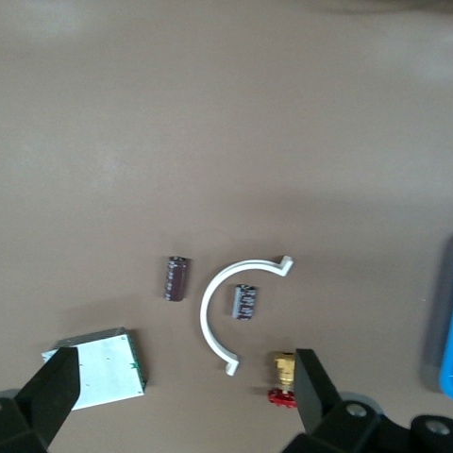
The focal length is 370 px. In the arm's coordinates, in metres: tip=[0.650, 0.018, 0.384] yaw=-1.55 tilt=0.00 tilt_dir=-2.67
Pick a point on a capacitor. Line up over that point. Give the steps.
Capacitor: at (178, 264)
Where the gripper would land: (202, 248)
Offset right in the image ≈ -0.034 m
Offset up in the image ≈ -0.020 m
Image right, in the arm's axes = (cos(yaw), sin(yaw)) = (cos(-1.55), sin(-1.55)) = (0.021, -1.000)
Image up, in the arm's axes = (-sin(yaw), cos(yaw)) = (1.000, 0.021)
Move = offset right × image right + offset up × image up = -0.034 × (0.021, -1.000) + (-0.020) × (1.000, 0.021) = (-0.021, 0.034) m
Target = tip + move = (0.650, 0.018) + (-0.021, 0.034) = (0.629, 0.052) m
Distance to move = √((-0.021)² + 0.034²) = 0.040 m
Lined up before the move (within 0.02 m)? 0.040 ≥ 0.02, so no
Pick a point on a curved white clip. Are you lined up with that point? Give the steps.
Curved white clip: at (280, 269)
Where the gripper would land: (202, 248)
Offset right in the image ≈ 0.113 m
Offset up in the image ≈ -0.030 m
Image right, in the arm's axes = (cos(yaw), sin(yaw)) = (cos(-1.55), sin(-1.55)) = (0.021, -1.000)
Image up, in the arm's axes = (-sin(yaw), cos(yaw)) = (1.000, 0.021)
Move = offset right × image right + offset up × image up = 0.113 × (0.021, -1.000) + (-0.030) × (1.000, 0.021) = (-0.028, -0.114) m
Target = tip + move = (0.650, 0.018) + (-0.028, -0.114) = (0.622, -0.096) m
Distance to move = √((-0.028)² + (-0.114)²) = 0.117 m
Lined up (within 0.02 m)? 0.117 ≥ 0.02, so no
